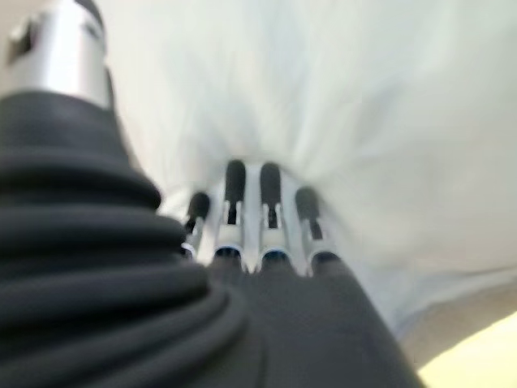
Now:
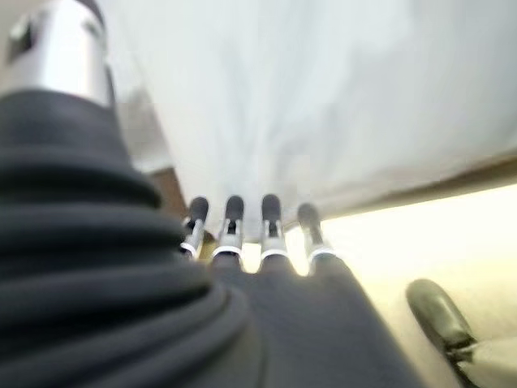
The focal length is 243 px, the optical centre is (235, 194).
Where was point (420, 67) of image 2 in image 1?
out of view
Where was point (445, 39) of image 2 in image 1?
out of view
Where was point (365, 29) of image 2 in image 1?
out of view
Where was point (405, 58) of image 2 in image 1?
out of view
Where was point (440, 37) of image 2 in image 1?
out of view
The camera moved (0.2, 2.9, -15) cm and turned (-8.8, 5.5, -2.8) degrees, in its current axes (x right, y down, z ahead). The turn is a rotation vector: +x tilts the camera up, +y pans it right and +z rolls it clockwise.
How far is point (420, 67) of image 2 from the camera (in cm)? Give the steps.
In image 1: out of view, so can't triangulate
Depth ≈ 19.7 cm
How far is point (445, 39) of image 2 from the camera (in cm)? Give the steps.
In image 1: out of view, so can't triangulate
Depth ≈ 18.5 cm
